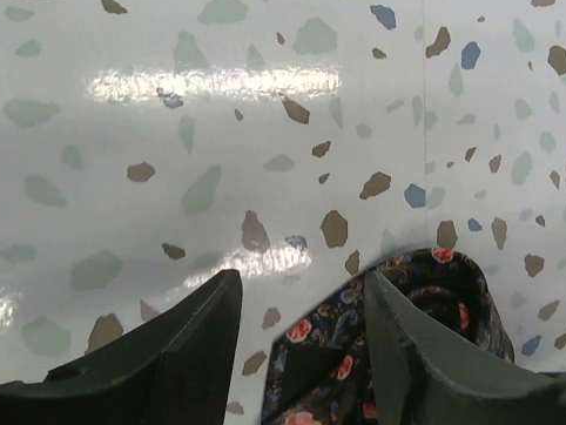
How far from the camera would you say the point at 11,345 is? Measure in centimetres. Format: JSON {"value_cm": 18.2}
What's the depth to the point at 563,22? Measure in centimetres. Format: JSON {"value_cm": 25.5}
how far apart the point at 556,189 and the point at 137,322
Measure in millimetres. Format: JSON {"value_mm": 254}
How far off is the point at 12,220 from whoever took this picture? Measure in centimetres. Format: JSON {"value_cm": 17.5}
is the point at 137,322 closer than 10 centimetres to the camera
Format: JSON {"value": false}
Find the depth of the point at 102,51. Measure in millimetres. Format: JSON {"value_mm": 176}
